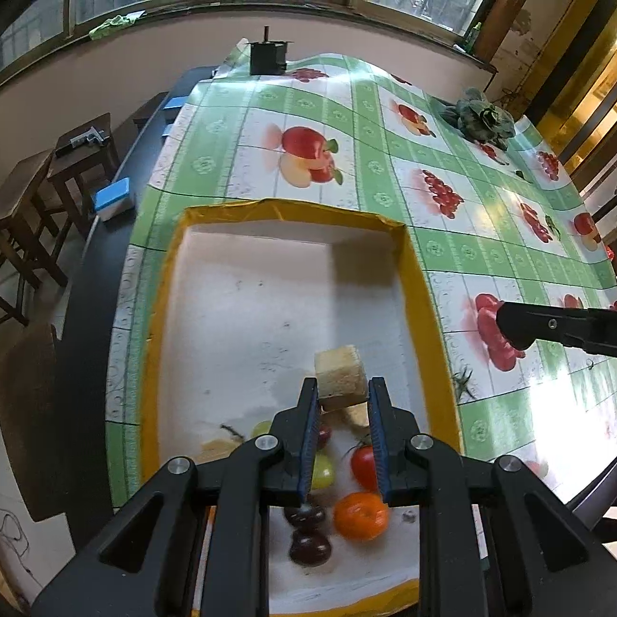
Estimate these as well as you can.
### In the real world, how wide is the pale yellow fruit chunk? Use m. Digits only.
0.019

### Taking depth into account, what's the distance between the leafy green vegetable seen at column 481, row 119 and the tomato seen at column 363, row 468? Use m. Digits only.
0.638

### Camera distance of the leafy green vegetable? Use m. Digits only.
0.459

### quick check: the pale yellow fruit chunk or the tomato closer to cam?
pale yellow fruit chunk

